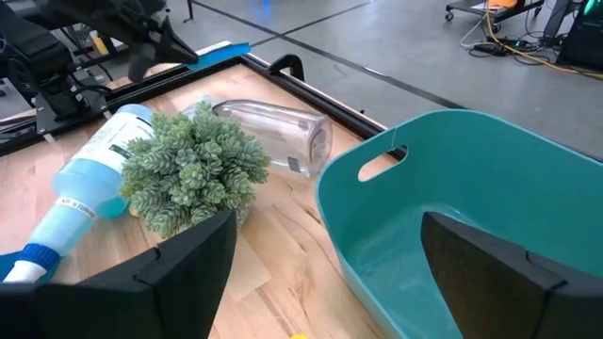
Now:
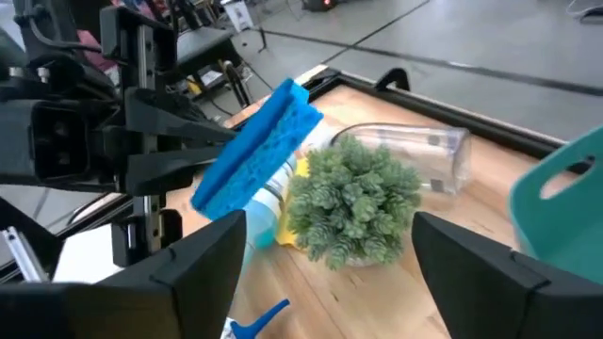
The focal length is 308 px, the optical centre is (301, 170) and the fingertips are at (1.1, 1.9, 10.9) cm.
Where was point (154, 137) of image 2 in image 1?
out of view
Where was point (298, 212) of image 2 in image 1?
[128, 174]
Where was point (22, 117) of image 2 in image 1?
out of view
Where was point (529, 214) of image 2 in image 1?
[342, 193]
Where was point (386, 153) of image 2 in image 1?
[234, 125]
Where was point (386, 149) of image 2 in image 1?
[236, 121]
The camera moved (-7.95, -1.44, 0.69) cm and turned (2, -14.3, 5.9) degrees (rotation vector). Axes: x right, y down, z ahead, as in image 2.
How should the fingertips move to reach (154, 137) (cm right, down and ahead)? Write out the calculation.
Same point in image 1: out of view, so can't triangulate
Depth ≈ 23.2 cm
Right of the camera ≈ -11.2 cm
Down from the camera ≈ -2.6 cm
Offset = (right, down, depth) - fingertips = (-11.2, -2.6, 23.2) - (1.1, 1.9, 10.9) = (-12.3, -4.5, 12.3) cm
Is that point where the fingertips would close? no
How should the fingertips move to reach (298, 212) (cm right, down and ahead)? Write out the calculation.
Same point in image 1: (128, 174)
Lens distortion: small
Without the rotation = (128, 174) rotated by (-2, 14.3, -5.9) degrees = (220, 196)
Parallax in x = 220 - 298 = -78 px
Pixels from centre = 220 - 301 = -81 px
Depth = (focal length * move right - pixels from centre * move ahead) / parallax = (308 * (-7.95) - (-81) * 0.69) / (-78) = (-2448.6 - (-55.89)) / (-78) = -2392.71 / (-78) = 30.7 cm
Right of the camera = (x - centre x) * depth / focal length = (298 - 301) * 30.7 / 308 = -0.3 cm
Down from the camera = (y - centre y) * depth / focal length = (212 - 170) * 30.7 / 308 = 4.2 cm
Offset = (right, down, depth) - fingertips = (-0.3, 4.2, 30.7) - (1.1, 1.9, 10.9) = (-1.4, 2.3, 19.8) cm
Is that point where the fingertips would close? no
